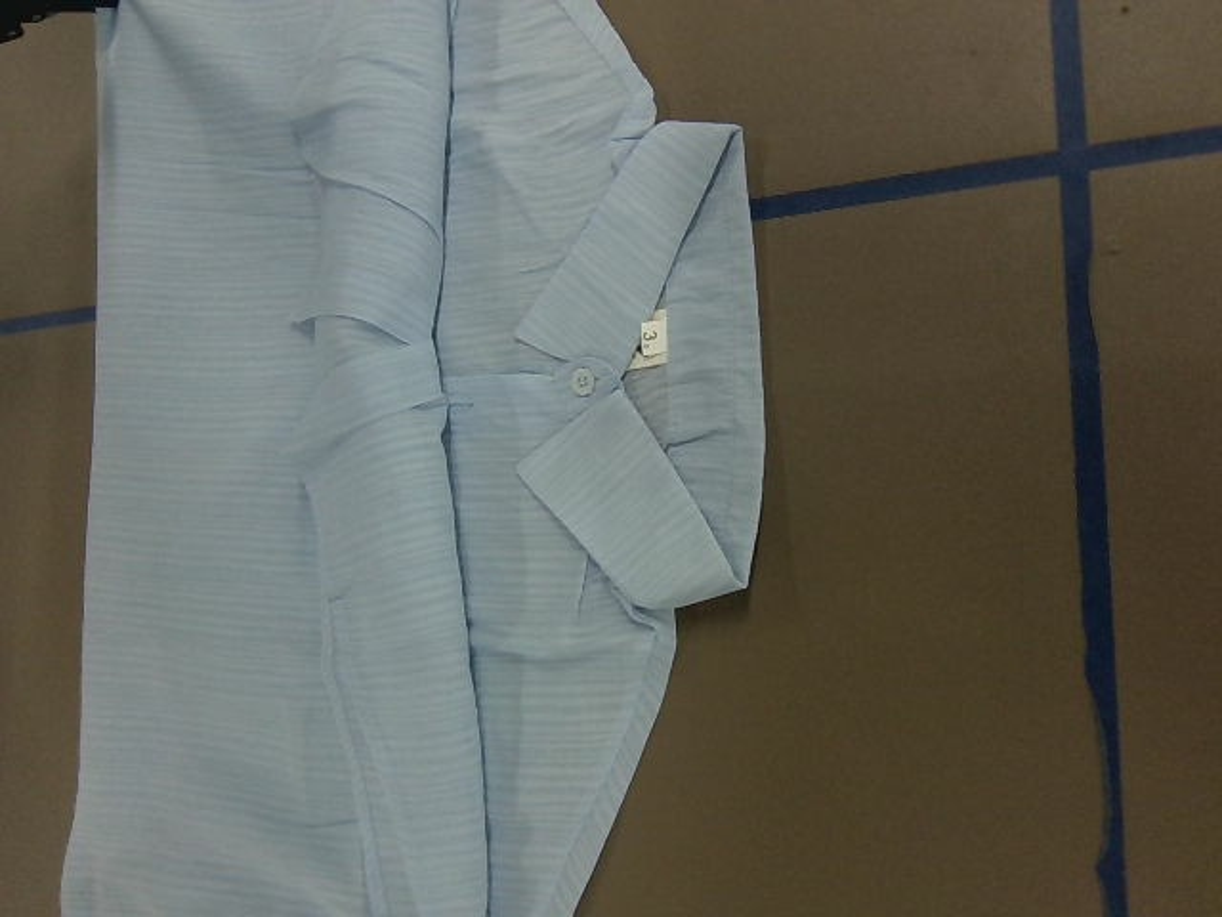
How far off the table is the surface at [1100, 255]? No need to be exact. 0 inches.
